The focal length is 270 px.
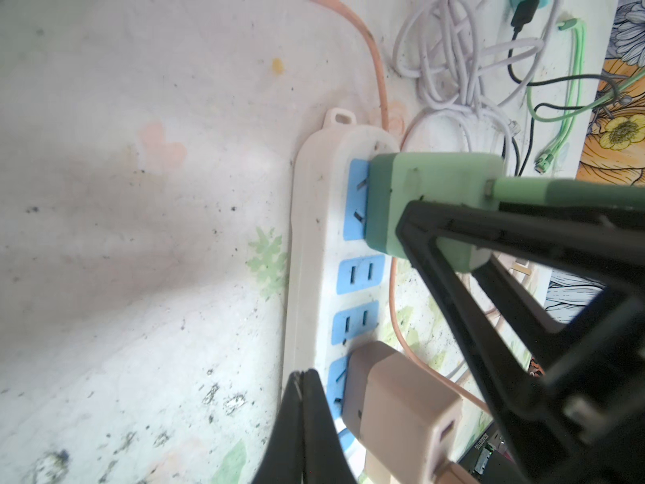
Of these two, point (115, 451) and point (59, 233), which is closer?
point (59, 233)

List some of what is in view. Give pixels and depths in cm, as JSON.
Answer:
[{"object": "beige plug", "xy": [401, 410], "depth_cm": 12.2}, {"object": "white power strip", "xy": [313, 234], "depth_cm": 12.3}, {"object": "green plug", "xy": [429, 197], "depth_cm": 10.5}]

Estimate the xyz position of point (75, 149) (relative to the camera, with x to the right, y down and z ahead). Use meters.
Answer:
(-0.077, -0.027, 0.079)

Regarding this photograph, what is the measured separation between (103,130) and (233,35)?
0.191 feet

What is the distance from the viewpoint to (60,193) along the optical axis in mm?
78

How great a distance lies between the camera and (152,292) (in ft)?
0.332

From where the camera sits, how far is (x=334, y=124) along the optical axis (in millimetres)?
136

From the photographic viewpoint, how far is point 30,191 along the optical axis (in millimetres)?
74

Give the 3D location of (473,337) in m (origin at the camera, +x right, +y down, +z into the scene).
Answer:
(0.047, 0.028, 0.089)

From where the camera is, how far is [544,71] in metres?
0.328

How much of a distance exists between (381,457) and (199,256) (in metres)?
0.121

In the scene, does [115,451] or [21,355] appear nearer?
[21,355]

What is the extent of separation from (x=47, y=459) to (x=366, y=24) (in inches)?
8.69

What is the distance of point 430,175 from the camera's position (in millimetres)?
104

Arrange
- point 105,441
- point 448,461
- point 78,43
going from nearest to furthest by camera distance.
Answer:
1. point 78,43
2. point 105,441
3. point 448,461

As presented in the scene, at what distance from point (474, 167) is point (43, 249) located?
0.141 m

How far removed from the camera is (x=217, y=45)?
9.8 centimetres

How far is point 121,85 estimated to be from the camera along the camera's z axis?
82 mm
